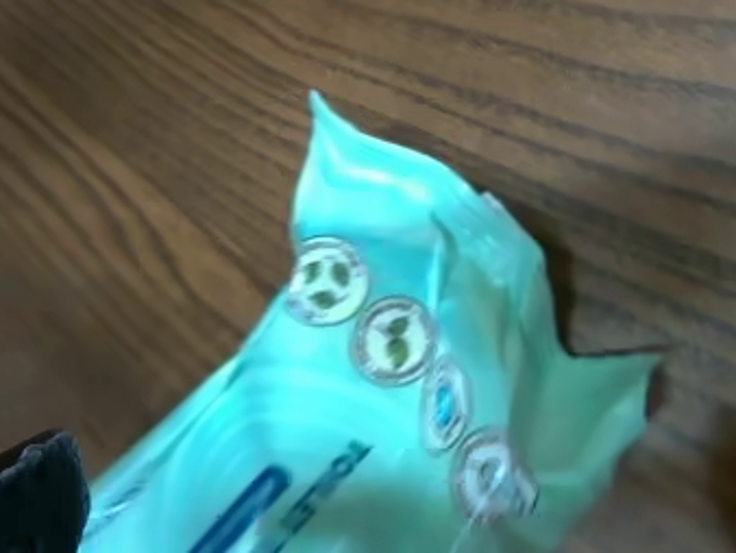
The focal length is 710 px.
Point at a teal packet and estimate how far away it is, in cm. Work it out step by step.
Pixel: (382, 462)
Endpoints: (230, 362), (557, 545)
Size in pixels = sqrt((557 - 230)**2 + (545 - 362)**2) = 375 px
True size ~ 6.0 cm
Distance = focal length * true size / size in pixels = 710 * 6.0 / 375 = 11.4 cm
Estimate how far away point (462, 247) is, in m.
0.12
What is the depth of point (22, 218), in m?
0.19
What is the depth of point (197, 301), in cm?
16.6
